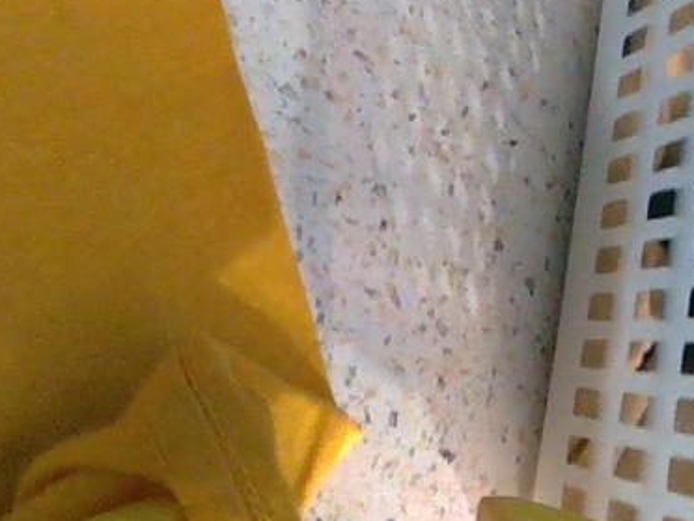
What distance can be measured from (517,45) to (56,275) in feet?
0.40

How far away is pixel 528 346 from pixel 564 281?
2.1 cm

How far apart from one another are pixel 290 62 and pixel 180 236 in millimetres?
42

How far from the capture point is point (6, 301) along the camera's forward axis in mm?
106

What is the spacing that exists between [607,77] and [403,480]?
106 mm

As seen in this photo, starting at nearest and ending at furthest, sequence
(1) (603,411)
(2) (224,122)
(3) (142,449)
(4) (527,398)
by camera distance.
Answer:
(3) (142,449), (2) (224,122), (1) (603,411), (4) (527,398)

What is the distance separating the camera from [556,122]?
0.19 m

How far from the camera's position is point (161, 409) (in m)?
0.10

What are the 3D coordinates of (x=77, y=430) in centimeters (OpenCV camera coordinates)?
(-4.2, 2.6, 11.1)

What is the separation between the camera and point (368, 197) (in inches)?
5.91

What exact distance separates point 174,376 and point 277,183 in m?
0.05

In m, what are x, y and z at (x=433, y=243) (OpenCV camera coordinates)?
(0.019, -0.004, 0.160)

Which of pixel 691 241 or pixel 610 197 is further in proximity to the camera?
pixel 610 197

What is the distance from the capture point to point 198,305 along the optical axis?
0.12m

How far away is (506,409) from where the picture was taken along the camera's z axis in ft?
0.57

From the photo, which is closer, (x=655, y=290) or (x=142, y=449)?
(x=142, y=449)

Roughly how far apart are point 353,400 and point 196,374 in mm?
53

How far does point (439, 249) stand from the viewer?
6.36 inches

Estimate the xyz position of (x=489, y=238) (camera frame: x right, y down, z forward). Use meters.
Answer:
(0.033, -0.005, 0.171)

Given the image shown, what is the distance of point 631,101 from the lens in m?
0.17

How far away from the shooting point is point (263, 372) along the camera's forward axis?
5.01 inches

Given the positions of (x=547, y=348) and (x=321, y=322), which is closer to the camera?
(x=321, y=322)

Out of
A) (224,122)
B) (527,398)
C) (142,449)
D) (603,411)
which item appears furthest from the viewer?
(527,398)
